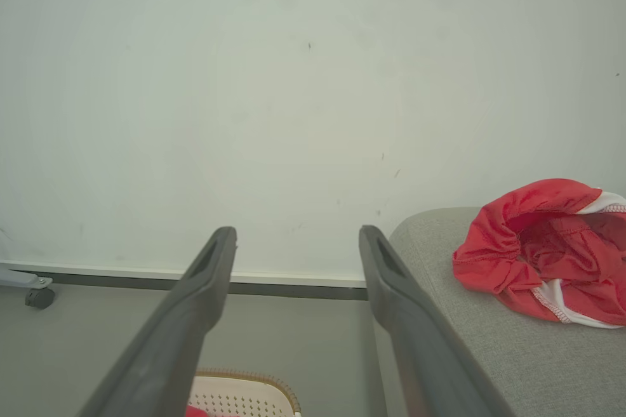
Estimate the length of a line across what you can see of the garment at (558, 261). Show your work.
Real size ≈ 13.2 cm
Opposite edges: (551, 319), (570, 180)
Size in the image = √((570 - 551)² + (319 - 180)²) = 140 px
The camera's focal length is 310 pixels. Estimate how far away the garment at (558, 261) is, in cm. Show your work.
Depth = focal length × real size / size in the image = 310 × 13.2 / 140 = 29.2 cm
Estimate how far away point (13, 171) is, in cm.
74.0
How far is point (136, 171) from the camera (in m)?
0.71
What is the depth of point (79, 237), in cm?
80.7
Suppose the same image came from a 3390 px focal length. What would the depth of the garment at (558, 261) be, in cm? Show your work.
Depth = focal length × real size / size in the image = 3390 × 13.2 / 140 = 319.6 cm
